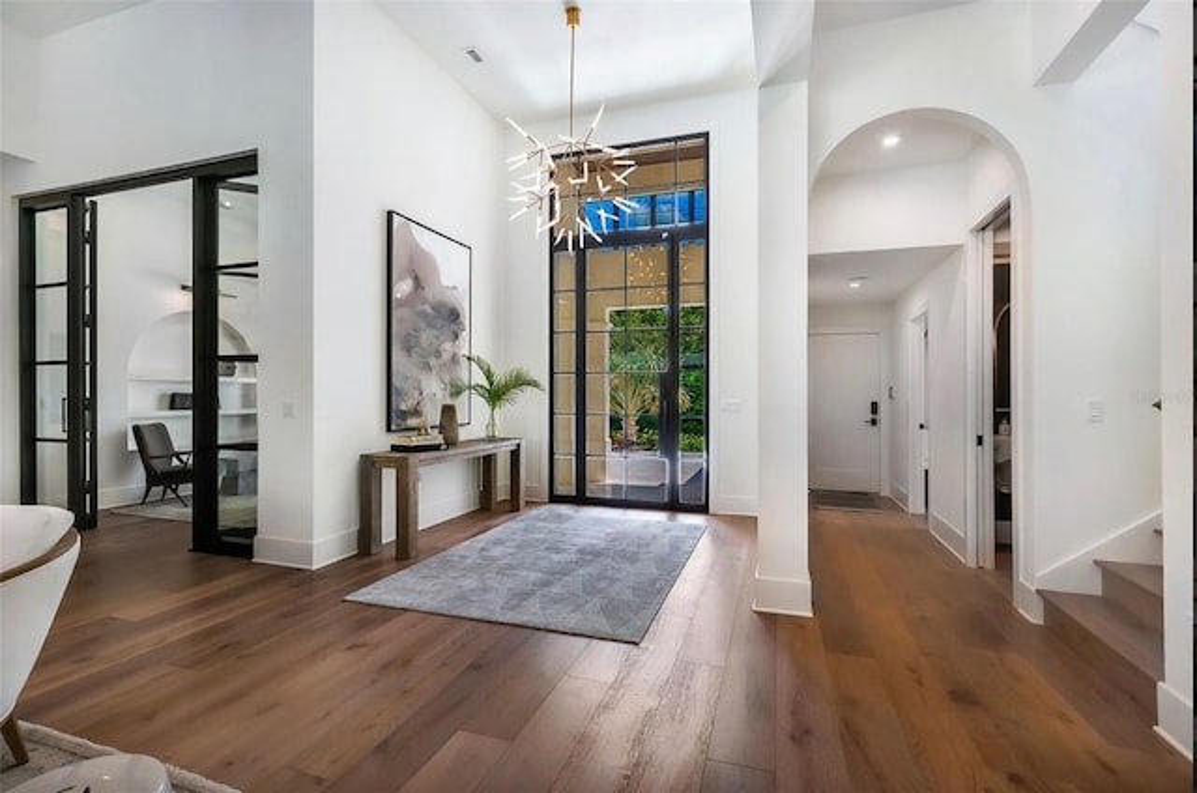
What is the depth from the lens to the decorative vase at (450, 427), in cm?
482.4
